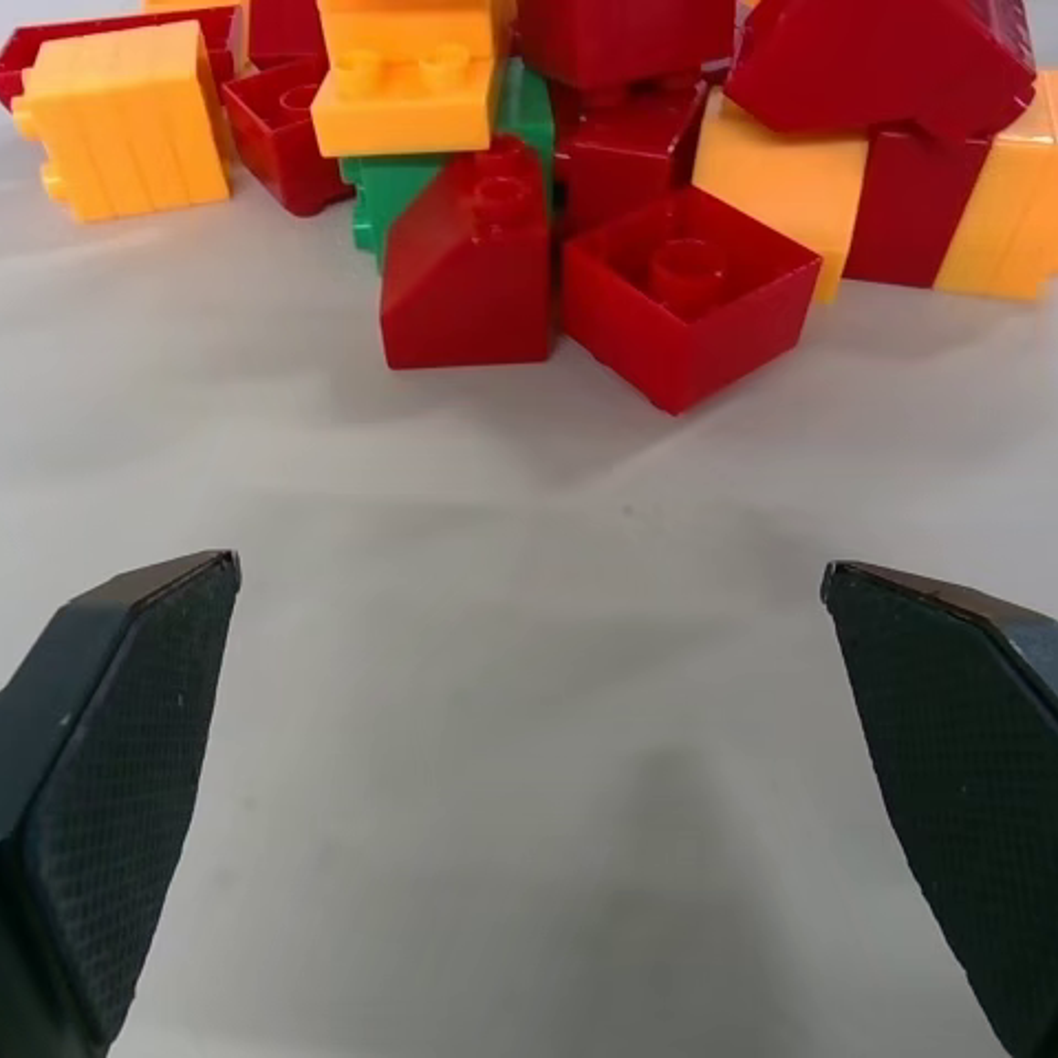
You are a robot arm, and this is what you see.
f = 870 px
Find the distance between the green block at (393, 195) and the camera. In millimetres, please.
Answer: 177 mm
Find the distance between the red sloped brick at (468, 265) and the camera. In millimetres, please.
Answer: 157 mm
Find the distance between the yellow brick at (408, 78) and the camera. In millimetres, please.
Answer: 164 mm
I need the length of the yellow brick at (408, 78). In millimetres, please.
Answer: 34 mm
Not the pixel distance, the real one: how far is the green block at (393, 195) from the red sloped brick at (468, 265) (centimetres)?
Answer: 3.3 cm
